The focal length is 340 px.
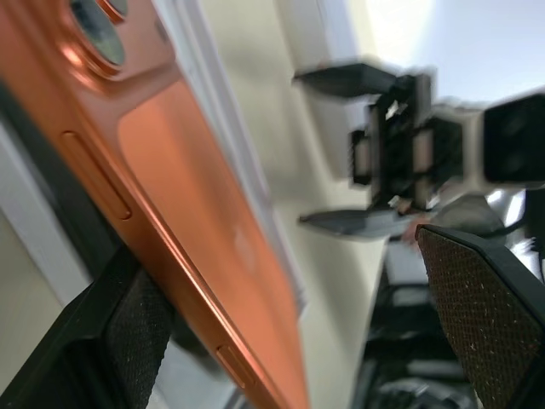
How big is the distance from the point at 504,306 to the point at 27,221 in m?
0.118

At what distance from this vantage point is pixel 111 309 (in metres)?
0.060

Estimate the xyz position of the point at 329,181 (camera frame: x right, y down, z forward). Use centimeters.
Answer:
(5.5, -2.3, 32.4)

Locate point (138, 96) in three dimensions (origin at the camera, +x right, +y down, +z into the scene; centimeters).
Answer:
(-3.5, -2.8, 8.6)

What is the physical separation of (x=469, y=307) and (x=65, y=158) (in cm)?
8.8

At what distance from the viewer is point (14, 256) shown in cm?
9.1

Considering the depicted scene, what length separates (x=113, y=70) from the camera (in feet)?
0.242

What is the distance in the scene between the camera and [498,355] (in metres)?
0.064

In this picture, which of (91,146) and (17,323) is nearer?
(91,146)

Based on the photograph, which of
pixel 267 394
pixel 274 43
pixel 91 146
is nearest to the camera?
pixel 91 146

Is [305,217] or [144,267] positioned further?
[305,217]

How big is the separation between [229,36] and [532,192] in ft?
0.623

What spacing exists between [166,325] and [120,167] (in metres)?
0.039

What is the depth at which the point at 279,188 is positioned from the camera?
23.3 cm

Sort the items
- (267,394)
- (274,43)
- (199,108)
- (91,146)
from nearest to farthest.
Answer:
1. (91,146)
2. (267,394)
3. (199,108)
4. (274,43)

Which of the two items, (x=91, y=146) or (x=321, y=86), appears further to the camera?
(x=321, y=86)

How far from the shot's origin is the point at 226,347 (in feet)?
0.268

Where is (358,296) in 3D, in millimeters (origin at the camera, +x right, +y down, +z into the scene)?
(89, 94, 352)

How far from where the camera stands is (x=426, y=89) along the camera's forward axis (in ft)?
0.577

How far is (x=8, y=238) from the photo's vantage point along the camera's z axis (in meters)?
0.090

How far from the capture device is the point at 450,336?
81mm

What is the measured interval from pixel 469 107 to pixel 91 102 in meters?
0.186
